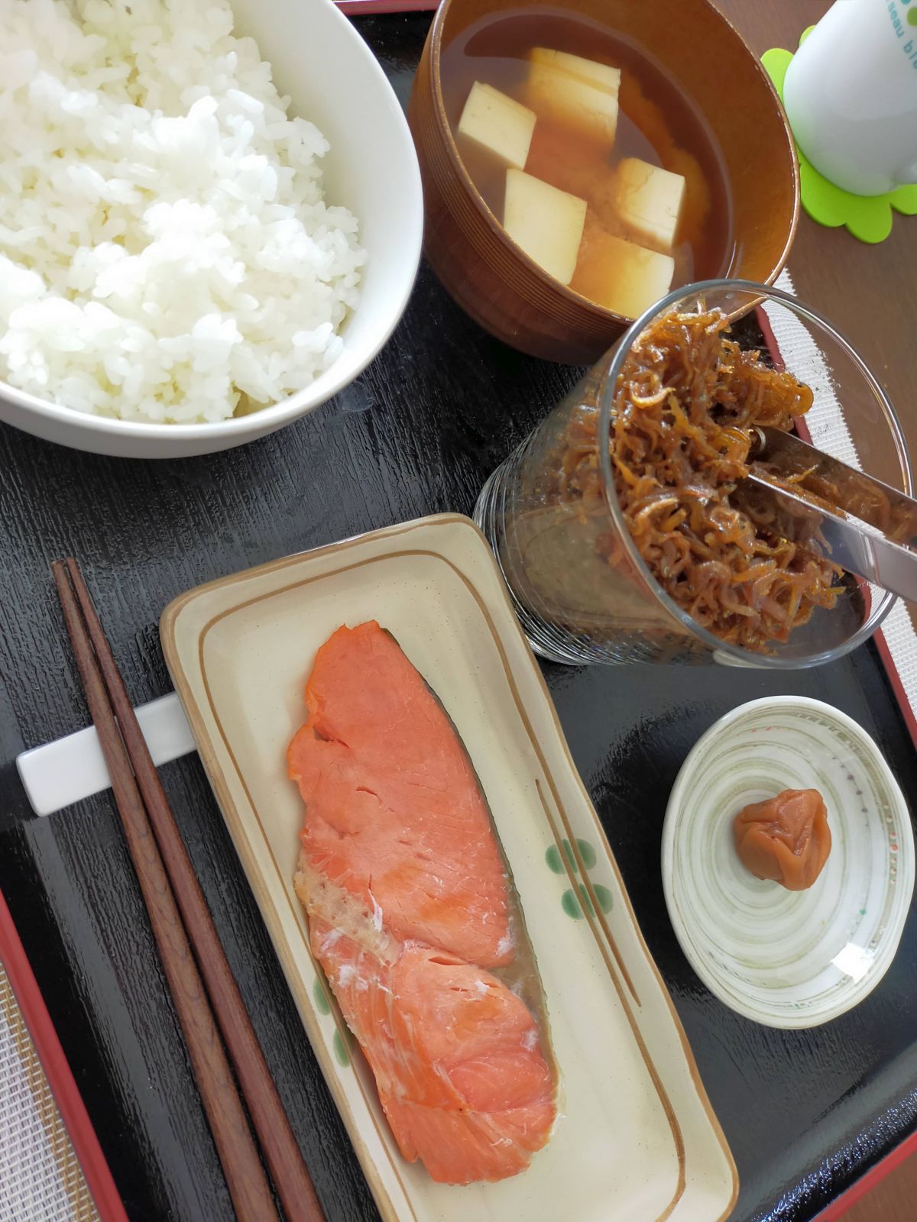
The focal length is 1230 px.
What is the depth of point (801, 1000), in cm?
34.3
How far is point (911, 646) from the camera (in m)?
0.420
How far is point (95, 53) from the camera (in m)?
0.291
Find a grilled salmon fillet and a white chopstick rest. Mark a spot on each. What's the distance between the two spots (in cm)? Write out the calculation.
Grilled salmon fillet: pixel (415, 916), depth: about 31.2 cm
White chopstick rest: pixel (87, 761), depth: about 29.5 cm
Difference across the image: about 8.8 cm
Depth difference = 31.2 - 29.5 = 1.7 cm
Distance = sqrt(difference across the image^2 + depth difference^2) = sqrt(8.8^2 + 1.7^2) = 9.0 cm
